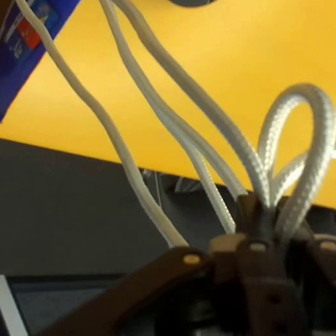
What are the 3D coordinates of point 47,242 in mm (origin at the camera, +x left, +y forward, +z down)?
(655, 2593, 404)

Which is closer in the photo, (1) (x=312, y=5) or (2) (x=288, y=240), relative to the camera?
(2) (x=288, y=240)

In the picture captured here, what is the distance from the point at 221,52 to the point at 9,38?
1.791ft

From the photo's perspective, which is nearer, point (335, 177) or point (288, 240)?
point (288, 240)

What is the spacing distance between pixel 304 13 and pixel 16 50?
0.738m

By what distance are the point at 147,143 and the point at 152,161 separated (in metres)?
0.063

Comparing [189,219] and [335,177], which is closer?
[189,219]

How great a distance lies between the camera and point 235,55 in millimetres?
1055

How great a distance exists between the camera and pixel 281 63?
115.9cm

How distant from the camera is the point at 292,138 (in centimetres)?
143.0

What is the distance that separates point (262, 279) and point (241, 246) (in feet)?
0.073

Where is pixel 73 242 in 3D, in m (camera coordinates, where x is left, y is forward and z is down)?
(0.534, 2.701, 0.422)

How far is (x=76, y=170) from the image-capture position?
2.320 m

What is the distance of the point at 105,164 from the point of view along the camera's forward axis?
2.392 meters

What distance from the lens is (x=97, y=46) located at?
0.840 meters

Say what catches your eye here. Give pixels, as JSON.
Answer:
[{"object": "white ropes", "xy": [183, 79]}]

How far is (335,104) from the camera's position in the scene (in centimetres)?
144.1

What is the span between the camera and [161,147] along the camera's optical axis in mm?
1118
